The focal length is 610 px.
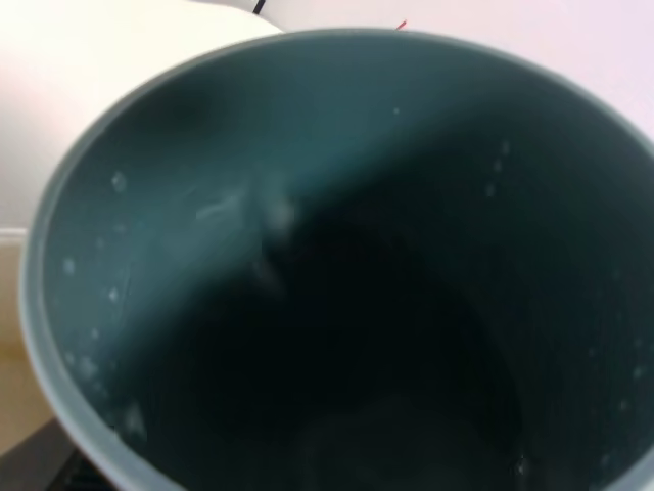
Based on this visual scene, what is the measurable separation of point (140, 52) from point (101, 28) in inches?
0.82

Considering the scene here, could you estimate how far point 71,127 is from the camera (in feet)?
0.900

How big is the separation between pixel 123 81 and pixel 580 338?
0.252m

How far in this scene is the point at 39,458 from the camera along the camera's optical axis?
83 millimetres

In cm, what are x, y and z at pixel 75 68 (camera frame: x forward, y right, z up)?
(28.8, -11.5, 8.4)

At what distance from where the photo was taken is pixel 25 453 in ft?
0.271

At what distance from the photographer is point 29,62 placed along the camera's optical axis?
277 millimetres

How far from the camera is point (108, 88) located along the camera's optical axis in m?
0.292

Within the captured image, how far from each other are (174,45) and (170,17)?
0.018 meters

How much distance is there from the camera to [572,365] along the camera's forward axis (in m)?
0.112

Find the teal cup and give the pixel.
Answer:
[205, 206]

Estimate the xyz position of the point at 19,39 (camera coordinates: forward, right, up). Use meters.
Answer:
(0.279, -0.137, 0.094)

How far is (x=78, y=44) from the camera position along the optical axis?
29.4 centimetres

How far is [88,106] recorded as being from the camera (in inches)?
11.14
